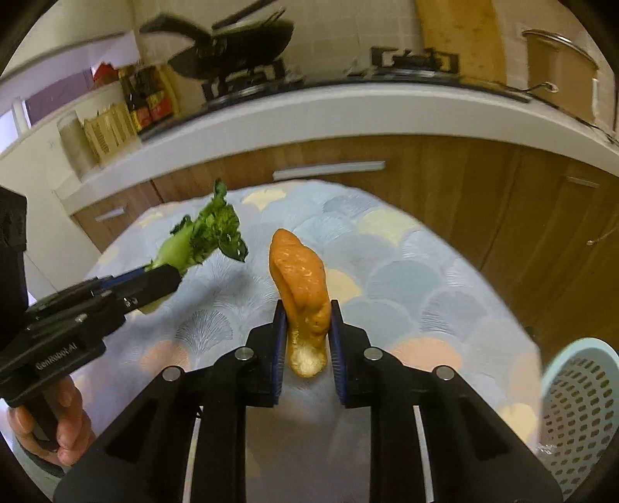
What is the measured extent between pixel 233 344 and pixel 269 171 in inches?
9.13

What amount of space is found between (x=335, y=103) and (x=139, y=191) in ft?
1.209

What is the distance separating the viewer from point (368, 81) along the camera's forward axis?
0.262m

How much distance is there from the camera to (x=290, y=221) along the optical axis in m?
0.244

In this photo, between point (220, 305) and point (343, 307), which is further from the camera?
point (220, 305)

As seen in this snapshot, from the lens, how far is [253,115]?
24.1 cm

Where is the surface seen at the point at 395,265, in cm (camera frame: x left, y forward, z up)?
(-7.1, 18.6, -1.1)

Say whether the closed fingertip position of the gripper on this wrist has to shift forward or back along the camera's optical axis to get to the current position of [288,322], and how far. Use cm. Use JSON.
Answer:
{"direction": "back", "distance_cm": 2.4}

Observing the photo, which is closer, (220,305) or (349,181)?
(220,305)

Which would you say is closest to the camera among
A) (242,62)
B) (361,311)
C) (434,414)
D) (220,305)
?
(434,414)

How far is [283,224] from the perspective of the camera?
0.243m

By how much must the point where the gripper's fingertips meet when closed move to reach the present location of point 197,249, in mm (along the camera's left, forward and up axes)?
(71, 9, 38)

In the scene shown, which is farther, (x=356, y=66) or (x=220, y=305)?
(x=356, y=66)

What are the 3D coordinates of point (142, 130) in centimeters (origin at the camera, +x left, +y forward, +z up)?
(55.5, 57.2, 40.3)

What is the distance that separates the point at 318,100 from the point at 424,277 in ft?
0.688

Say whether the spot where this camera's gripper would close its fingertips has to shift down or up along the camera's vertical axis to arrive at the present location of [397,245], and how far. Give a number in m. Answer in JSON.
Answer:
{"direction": "up", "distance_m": 0.043}

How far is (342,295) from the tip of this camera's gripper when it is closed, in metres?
0.054

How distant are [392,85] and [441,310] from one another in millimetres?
274

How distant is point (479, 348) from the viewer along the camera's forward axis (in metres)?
0.125

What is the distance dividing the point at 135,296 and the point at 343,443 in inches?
5.72

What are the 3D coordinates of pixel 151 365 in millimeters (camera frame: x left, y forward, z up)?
(137, 157, -99)

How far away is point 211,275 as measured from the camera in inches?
8.53

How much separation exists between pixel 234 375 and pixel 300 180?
27.9 cm

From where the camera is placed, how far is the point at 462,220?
1.077ft

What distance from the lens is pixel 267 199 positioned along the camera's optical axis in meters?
0.276

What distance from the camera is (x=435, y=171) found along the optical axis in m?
0.277

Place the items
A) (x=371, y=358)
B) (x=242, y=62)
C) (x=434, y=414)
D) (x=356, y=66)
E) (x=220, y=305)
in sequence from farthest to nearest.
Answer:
(x=242, y=62) > (x=356, y=66) > (x=220, y=305) > (x=371, y=358) > (x=434, y=414)
